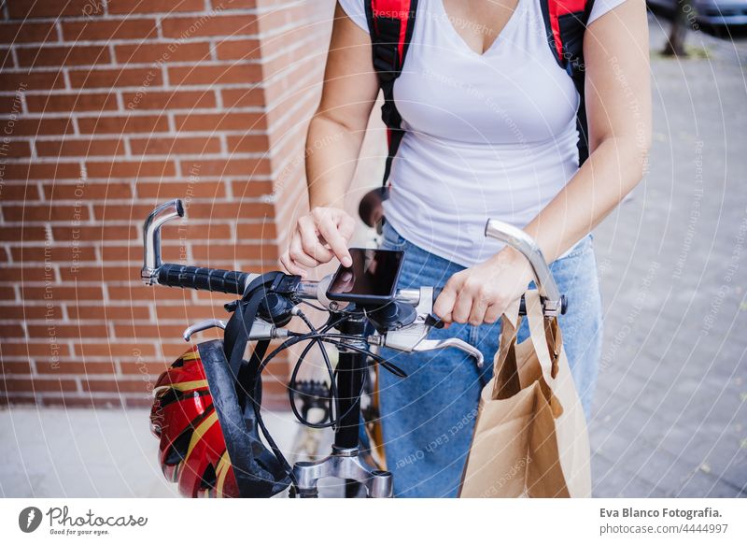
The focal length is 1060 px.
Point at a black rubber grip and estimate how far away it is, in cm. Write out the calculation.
Pixel: (203, 279)
Opposite edges: (158, 274), (246, 283)
Size in the image = sqrt((246 - 158)**2 + (283 - 274)**2) = 88 px
True size ~ 11.8 cm
Depth = focal length * true size / size in the image = 1060 * 11.8 / 88 = 142.1 cm
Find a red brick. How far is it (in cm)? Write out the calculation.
Pixel: (209, 25)
Opposite edges: (161, 27), (256, 23)
Size in the image = sqrt((256 - 161)**2 + (27 - 23)**2) = 95 px
True size ~ 21.4 cm
Depth = focal length * true size / size in the image = 1060 * 21.4 / 95 = 238.8 cm
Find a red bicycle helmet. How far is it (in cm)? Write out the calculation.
Pixel: (191, 432)
Opposite edges: (175, 361), (206, 495)
Size in the image = sqrt((206 - 175)**2 + (495 - 361)**2) = 138 px
True size ~ 17.8 cm
Depth = focal length * true size / size in the image = 1060 * 17.8 / 138 = 136.7 cm
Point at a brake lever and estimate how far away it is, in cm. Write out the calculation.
Pixel: (254, 335)
Opposite edges: (184, 329), (288, 332)
Size in the image = sqrt((288 - 184)**2 + (332 - 329)**2) = 104 px
True size ~ 13.6 cm
Depth = focal length * true size / size in the image = 1060 * 13.6 / 104 = 138.6 cm
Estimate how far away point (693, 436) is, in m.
2.696
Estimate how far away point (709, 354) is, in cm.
315.1
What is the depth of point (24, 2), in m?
2.408
